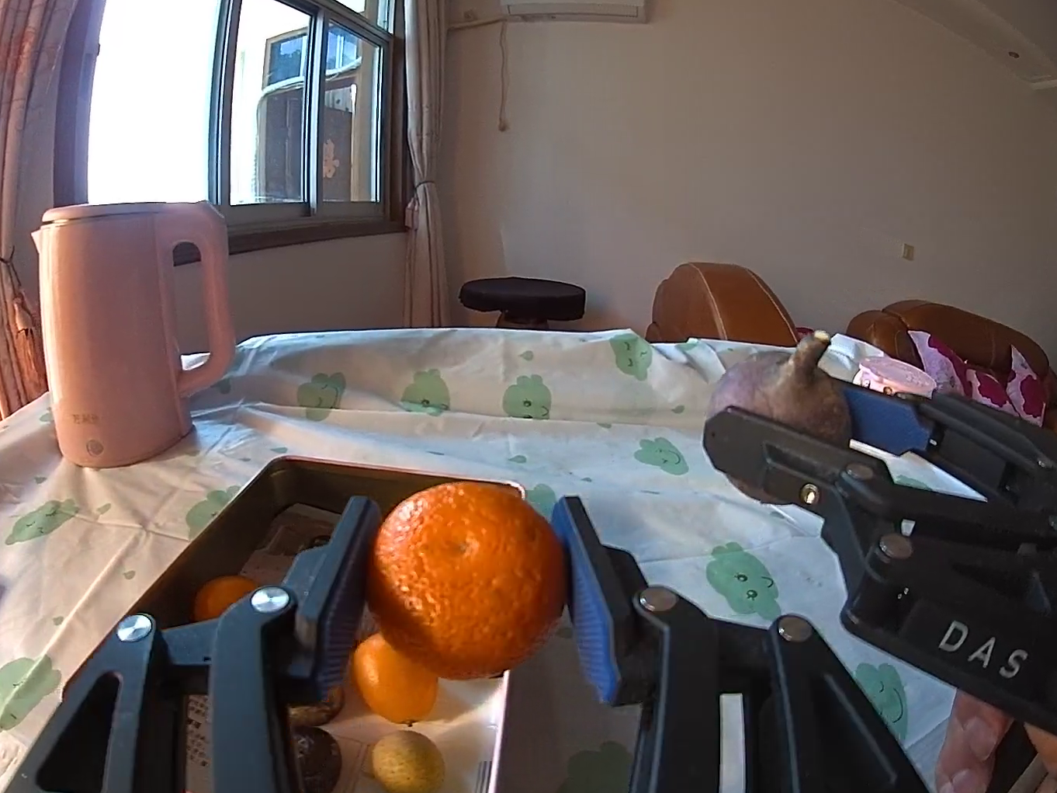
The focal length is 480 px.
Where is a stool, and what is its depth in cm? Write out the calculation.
Location: (521, 300)
Edge pixels: (459, 301), (585, 304)
Size in the image = sqrt((585 - 459)^2 + (304 - 301)^2) = 126 px
Physical size ≈ 58.2 cm
Depth = focal length * physical size / size in the image = 480 * 58.2 / 126 = 221.7 cm
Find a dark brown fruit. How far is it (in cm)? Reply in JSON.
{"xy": [316, 763], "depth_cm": 11.5}
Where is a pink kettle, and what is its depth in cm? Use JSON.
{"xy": [129, 332], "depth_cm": 31.2}
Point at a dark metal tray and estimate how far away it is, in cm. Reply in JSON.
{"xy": [261, 502], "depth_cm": 25.2}
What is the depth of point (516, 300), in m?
2.095
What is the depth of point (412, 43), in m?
1.891
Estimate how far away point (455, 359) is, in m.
0.452
